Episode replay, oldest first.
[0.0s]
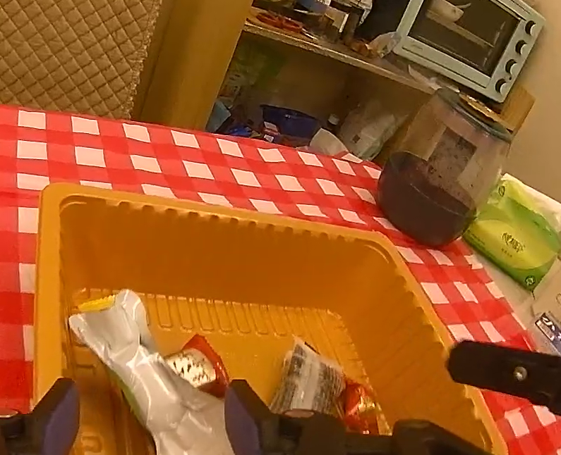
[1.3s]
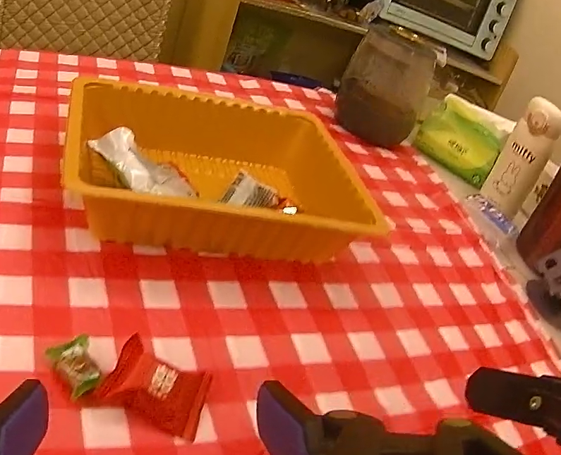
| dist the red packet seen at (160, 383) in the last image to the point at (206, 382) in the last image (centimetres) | 3.8 |
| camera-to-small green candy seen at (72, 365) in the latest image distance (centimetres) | 29.5 |
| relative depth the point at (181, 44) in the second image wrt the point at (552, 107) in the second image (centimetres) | 81.4 |
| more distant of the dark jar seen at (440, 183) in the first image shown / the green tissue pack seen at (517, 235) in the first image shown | green tissue pack |
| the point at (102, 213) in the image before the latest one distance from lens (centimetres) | 31.9 |
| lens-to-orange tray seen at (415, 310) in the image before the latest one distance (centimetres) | 37.7 |
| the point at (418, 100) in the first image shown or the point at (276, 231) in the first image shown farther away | point at (418, 100) in the first image shown |
